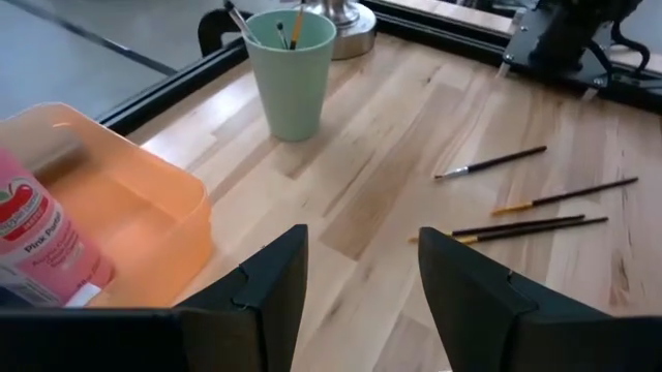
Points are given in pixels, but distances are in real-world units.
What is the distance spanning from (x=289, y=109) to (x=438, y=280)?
0.258 metres

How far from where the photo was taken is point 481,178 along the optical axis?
32.9cm

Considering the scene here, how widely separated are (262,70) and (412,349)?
0.247m

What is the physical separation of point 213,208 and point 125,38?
2538 millimetres

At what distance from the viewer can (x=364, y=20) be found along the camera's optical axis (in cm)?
47.8

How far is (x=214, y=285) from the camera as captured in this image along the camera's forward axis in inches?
2.68

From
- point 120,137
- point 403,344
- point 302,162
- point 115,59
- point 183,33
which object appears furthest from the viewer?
point 183,33

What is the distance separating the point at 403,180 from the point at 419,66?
22.4 cm

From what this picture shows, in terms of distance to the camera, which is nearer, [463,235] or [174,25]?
[463,235]

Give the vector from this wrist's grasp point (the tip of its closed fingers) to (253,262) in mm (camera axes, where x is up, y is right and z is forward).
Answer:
(2, -29, -31)

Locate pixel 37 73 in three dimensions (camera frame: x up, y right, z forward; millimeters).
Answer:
(661, -1694, 1901)

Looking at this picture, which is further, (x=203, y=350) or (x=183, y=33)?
(x=183, y=33)

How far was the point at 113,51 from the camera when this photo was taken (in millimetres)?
2114

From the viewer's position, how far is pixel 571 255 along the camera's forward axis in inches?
10.75

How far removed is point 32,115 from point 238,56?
24.6cm

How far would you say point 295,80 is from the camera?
11.35 inches

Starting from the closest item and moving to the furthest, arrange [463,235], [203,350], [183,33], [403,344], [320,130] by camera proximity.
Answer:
[203,350] → [403,344] → [463,235] → [320,130] → [183,33]

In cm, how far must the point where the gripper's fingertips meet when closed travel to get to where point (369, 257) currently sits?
16.1

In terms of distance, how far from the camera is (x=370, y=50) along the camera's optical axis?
0.492 m

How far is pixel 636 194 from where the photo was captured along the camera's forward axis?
32.2 cm

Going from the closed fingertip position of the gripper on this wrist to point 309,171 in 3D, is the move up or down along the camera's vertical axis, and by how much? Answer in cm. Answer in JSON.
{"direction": "up", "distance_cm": 3.7}

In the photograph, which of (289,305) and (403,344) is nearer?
(289,305)

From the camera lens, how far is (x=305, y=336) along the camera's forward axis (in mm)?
224

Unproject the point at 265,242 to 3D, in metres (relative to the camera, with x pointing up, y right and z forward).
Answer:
(-0.043, -0.055, 0.271)

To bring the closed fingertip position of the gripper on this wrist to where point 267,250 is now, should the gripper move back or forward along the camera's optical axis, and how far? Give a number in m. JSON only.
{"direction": "back", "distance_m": 0.023}

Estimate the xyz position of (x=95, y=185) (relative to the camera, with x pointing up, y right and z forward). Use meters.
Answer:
(0.003, -0.215, 0.300)

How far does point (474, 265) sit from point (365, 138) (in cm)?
29.2
